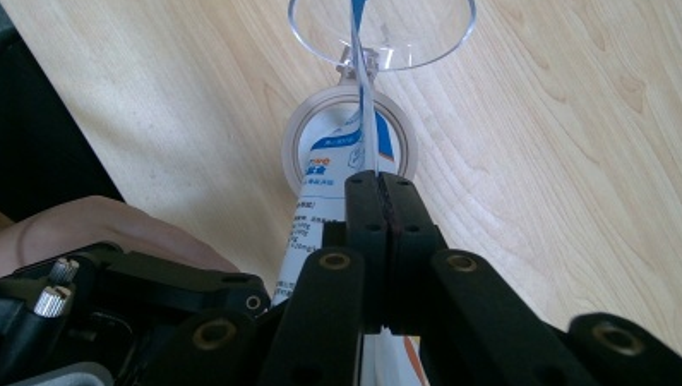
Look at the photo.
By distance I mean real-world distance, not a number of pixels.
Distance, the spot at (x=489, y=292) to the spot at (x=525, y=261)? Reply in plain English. The distance from the spot at (x=489, y=292) to the spot at (x=525, y=261) is 295 mm.
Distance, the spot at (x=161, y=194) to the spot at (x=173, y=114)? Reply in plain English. The distance from the spot at (x=161, y=194) to the spot at (x=173, y=114) is 64 mm.
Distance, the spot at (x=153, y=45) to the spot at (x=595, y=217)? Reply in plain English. The distance from the spot at (x=153, y=45) to the spot at (x=595, y=217) is 401 mm.
